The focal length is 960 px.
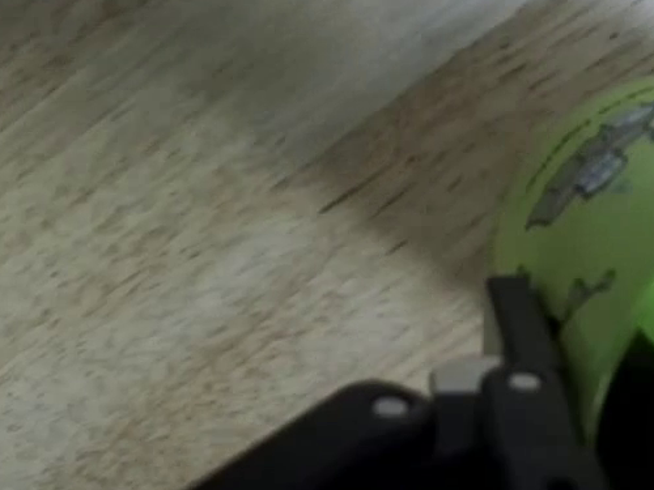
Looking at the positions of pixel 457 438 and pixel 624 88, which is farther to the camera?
pixel 624 88

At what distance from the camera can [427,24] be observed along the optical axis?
0.739 feet

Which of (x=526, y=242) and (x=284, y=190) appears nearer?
(x=526, y=242)

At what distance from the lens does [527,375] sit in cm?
12.8

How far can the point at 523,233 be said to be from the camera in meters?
0.199

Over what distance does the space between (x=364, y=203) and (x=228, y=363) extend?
58 mm

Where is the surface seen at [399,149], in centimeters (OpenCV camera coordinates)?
(1.8, -2.4, 23.6)

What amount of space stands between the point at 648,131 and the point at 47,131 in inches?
5.65

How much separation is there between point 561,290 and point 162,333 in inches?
5.03

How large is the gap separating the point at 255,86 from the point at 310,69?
0.014 meters

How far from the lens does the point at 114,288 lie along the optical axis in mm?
252

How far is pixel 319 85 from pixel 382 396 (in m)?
0.125

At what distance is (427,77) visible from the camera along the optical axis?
0.753 ft

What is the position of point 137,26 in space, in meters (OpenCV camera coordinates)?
(-0.044, -0.052, 0.229)

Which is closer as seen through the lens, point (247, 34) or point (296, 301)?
point (247, 34)

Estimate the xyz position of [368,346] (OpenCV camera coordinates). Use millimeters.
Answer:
(11, 27, 254)

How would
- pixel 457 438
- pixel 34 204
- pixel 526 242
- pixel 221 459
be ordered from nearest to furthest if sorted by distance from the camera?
pixel 457 438 → pixel 526 242 → pixel 34 204 → pixel 221 459

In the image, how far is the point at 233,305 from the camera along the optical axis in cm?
25.2

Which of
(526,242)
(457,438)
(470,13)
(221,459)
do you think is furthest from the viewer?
(221,459)

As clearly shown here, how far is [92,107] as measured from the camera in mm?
237

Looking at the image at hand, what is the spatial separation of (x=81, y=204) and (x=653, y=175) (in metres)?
0.146

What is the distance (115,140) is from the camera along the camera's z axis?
239 mm

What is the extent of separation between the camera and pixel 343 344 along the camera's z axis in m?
0.254
